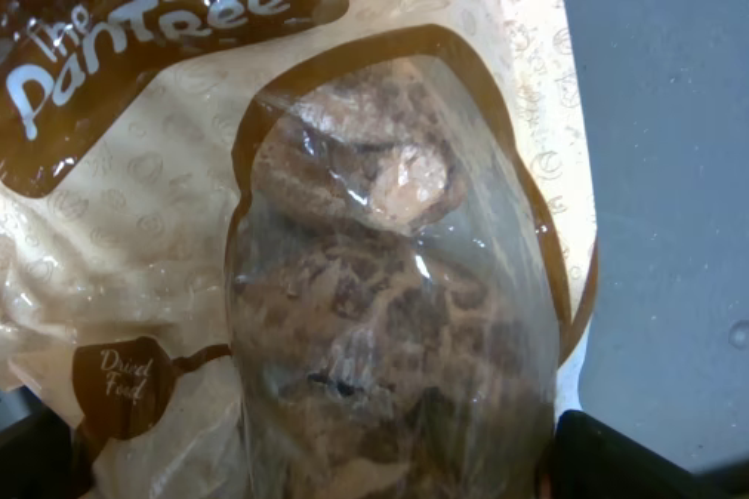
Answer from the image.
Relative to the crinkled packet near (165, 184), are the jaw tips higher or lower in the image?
The jaw tips are lower in the image.
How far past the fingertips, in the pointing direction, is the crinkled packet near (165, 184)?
Something like 1.0 cm.
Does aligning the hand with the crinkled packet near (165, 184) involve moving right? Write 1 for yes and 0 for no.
0
